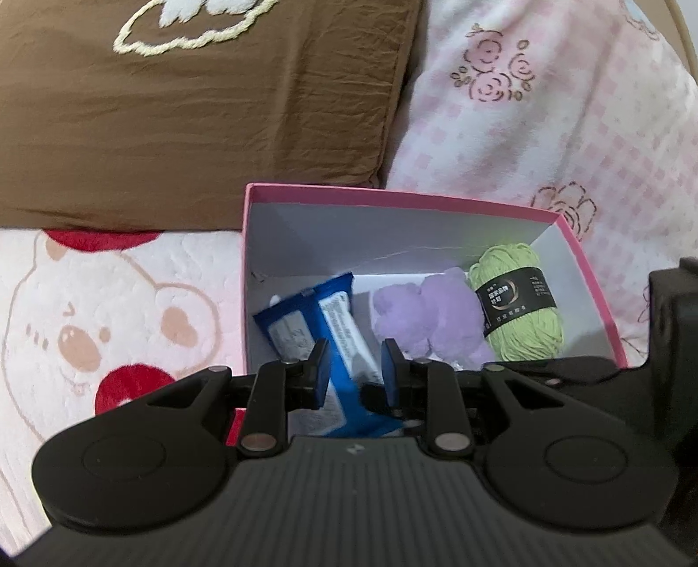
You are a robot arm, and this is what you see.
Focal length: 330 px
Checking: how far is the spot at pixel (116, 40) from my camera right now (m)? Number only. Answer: 0.168
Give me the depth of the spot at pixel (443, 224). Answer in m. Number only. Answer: 0.247
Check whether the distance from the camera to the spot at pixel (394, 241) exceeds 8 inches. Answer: yes
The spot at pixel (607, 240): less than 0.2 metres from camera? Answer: no
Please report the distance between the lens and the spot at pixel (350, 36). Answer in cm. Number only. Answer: 19.7
